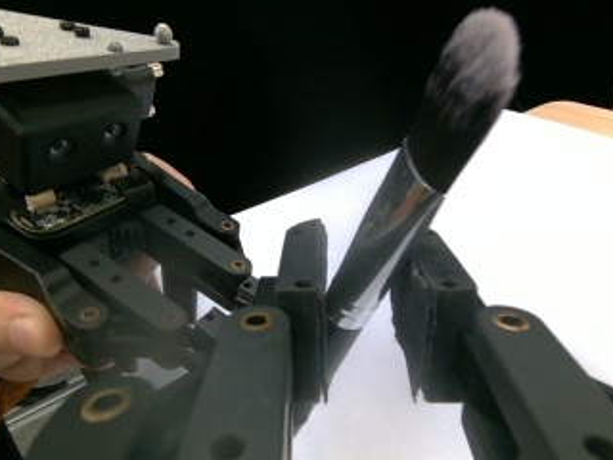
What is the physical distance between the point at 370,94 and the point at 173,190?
723mm

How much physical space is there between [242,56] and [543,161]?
1.706 ft

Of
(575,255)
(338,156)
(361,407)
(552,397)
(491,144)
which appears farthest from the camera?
(338,156)

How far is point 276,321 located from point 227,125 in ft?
2.376

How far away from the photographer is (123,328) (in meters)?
0.125

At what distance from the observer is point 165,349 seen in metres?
0.125

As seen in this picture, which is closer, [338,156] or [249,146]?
[249,146]

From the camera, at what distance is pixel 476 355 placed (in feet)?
0.216

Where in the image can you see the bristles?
[470,81]

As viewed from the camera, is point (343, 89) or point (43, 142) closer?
point (43, 142)

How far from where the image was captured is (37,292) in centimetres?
12.7

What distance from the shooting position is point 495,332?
0.064 m

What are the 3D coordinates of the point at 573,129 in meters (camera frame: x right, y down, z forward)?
(0.283, -0.106, 0.427)

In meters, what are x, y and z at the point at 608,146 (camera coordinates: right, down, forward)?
(0.290, -0.080, 0.386)

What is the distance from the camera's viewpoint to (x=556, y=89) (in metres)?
1.021

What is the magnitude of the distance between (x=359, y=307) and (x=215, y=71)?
2.305 ft

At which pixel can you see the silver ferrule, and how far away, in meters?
(376,253), 0.081 meters

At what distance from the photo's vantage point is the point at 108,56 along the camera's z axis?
0.130 metres

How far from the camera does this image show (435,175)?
0.219ft
